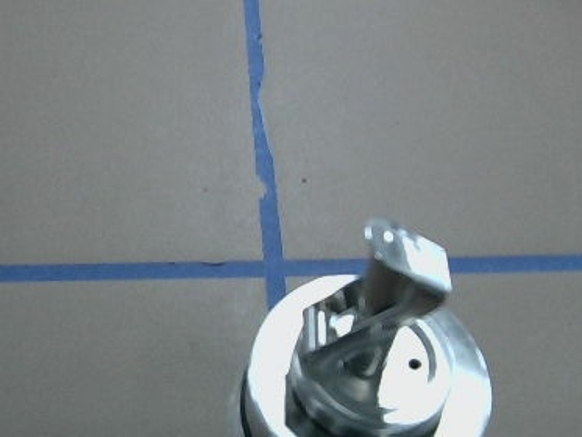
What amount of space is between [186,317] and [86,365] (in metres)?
0.05

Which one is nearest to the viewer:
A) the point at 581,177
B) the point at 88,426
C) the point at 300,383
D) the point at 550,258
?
the point at 300,383

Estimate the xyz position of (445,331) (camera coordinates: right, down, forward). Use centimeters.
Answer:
(3.2, 2.4, 15.4)

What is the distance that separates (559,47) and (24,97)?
0.34 meters

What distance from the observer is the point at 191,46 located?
461 millimetres

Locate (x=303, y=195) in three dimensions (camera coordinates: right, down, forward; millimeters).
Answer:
(7, -12, 396)

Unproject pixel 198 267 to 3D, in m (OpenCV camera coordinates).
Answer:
(-0.046, 0.025, 0.360)

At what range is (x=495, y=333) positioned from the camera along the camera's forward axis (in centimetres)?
35.7

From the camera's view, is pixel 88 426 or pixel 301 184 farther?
pixel 301 184

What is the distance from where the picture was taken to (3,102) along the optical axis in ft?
1.36

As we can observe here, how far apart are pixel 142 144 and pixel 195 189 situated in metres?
0.04

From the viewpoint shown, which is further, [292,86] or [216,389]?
[292,86]

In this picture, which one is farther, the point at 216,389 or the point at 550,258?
the point at 550,258

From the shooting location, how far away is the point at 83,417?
1.003 ft

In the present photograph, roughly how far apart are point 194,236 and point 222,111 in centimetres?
9.2

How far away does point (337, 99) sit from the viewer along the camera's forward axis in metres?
0.45

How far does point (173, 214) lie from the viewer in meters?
0.38

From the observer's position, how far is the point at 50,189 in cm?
38.0

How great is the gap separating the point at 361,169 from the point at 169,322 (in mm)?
144

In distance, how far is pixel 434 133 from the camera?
43.6 cm

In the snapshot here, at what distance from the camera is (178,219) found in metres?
0.38

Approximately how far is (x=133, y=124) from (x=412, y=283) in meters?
0.33

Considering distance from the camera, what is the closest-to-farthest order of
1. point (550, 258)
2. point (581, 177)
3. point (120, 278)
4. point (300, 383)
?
point (300, 383)
point (120, 278)
point (550, 258)
point (581, 177)
